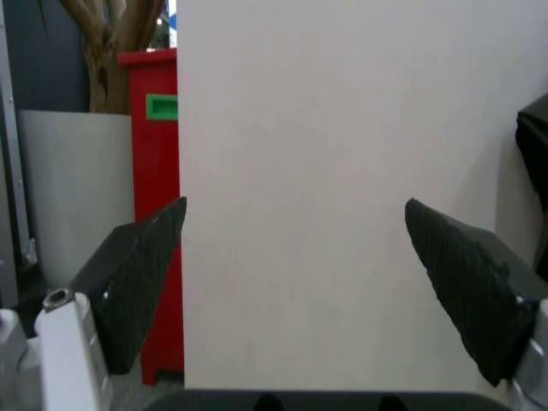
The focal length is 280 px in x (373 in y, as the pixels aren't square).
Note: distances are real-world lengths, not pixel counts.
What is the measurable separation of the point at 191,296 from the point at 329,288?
0.23 metres

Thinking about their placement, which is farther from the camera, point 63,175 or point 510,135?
point 63,175

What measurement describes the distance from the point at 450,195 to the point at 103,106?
84.1 cm

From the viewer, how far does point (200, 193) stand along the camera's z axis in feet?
1.49

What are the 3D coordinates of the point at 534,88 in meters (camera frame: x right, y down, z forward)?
(0.359, -0.122, 0.384)

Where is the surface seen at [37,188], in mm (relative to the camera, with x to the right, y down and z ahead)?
(-590, -34, 684)

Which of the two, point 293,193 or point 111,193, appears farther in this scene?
point 111,193

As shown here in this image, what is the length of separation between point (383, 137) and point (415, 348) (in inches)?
10.23

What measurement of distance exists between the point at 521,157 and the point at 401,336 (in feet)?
0.86

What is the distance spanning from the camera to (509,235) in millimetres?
412

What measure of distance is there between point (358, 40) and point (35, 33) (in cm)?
99.4

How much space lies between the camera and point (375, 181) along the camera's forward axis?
0.42 meters

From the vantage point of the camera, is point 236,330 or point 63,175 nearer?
point 236,330

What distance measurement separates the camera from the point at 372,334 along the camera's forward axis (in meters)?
0.45

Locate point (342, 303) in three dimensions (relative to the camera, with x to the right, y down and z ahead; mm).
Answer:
(112, 117, 452)

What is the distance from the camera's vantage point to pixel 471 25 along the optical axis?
38.2 cm

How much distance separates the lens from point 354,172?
42.4cm

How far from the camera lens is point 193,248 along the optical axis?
0.47 m

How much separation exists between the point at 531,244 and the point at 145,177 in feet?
2.27

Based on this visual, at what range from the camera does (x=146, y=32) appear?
760 millimetres

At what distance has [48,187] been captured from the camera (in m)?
0.67
